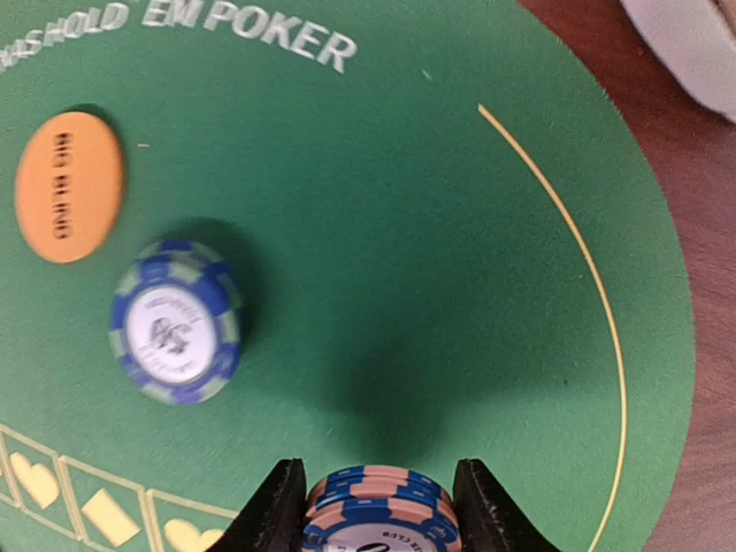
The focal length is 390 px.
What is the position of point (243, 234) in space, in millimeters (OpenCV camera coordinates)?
(-36, -11, 103)

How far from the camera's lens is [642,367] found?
0.113 metres

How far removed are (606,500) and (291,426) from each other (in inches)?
5.13

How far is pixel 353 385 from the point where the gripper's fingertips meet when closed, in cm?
2.9

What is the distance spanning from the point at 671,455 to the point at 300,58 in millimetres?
204

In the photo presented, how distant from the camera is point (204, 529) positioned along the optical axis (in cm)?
11.9

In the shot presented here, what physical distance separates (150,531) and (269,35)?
189 millimetres

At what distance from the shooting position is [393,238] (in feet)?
0.343

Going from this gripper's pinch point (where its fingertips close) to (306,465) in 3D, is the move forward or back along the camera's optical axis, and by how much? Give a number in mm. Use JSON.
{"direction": "forward", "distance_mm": 22}

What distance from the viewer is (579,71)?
0.324 feet

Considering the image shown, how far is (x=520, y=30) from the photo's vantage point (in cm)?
9.7

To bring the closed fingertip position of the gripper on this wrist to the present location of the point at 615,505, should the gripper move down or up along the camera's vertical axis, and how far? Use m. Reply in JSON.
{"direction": "down", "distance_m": 0.044}

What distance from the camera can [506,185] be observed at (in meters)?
0.103

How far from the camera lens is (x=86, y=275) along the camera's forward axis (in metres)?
0.104

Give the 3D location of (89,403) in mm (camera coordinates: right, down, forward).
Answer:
(-103, 47, 110)

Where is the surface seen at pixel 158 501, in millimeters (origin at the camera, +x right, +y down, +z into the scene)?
(-83, 88, 116)

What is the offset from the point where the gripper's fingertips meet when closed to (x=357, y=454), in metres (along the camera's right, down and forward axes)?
(-0.007, 0.003, 0.022)

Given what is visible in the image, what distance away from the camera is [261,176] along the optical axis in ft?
0.332

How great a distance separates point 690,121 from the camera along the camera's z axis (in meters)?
0.103

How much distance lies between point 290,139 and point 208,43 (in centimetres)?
4.2

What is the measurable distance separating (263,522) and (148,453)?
0.079 meters

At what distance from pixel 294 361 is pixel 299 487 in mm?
37
